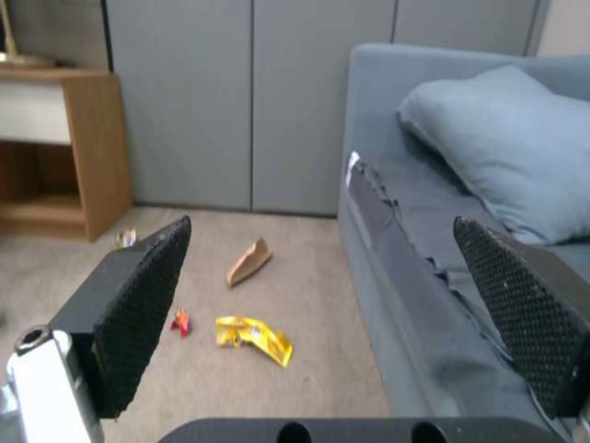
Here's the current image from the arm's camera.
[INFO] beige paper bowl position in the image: no beige paper bowl visible
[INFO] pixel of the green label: not in frame
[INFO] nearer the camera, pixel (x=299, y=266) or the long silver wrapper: long silver wrapper not found
